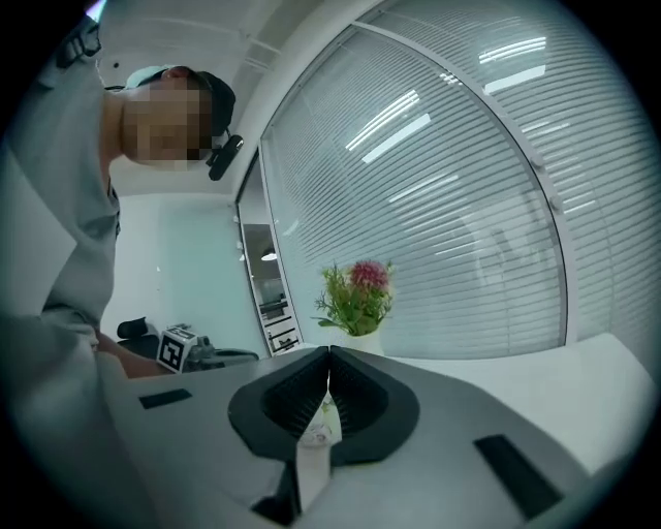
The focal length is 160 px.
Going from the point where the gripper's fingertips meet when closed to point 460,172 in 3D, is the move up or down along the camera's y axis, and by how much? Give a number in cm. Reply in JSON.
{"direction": "up", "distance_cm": 29.5}

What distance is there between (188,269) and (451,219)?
199.2 cm

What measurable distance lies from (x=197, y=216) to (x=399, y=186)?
6.626ft

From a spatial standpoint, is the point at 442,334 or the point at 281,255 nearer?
the point at 442,334

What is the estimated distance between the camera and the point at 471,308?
0.322 metres

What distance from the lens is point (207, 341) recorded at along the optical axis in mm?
268

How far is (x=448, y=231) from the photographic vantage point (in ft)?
1.146

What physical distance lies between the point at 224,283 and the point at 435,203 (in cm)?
184.0

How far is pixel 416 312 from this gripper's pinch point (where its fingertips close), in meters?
0.434

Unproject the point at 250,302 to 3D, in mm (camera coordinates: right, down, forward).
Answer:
(-901, 410, 1605)

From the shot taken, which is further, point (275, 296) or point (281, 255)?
point (275, 296)

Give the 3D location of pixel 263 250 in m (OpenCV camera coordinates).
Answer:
(-1.090, -0.242, 2.401)

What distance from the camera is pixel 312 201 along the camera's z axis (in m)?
0.702

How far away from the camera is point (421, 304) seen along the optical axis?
421mm

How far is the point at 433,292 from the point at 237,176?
6.958ft

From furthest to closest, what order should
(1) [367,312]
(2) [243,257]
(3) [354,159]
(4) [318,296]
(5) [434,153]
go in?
1. (2) [243,257]
2. (4) [318,296]
3. (3) [354,159]
4. (5) [434,153]
5. (1) [367,312]

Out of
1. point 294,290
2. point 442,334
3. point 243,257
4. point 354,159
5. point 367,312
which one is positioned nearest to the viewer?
point 367,312

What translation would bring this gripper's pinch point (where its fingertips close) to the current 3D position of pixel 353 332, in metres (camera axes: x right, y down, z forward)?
(0.045, 0.060, 0.145)

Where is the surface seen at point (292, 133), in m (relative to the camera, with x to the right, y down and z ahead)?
(-0.234, -0.802, 0.769)

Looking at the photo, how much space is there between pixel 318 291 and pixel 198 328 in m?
1.391

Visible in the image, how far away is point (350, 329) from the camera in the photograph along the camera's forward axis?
253mm

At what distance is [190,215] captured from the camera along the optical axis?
4.473 feet

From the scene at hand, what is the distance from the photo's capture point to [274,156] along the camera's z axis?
930mm

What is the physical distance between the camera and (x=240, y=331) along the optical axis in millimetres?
1442

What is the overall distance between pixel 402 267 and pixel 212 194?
224.2cm

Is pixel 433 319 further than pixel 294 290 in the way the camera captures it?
No

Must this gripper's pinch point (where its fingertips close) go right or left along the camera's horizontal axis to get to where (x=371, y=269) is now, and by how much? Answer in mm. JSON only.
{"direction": "right", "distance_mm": 73}
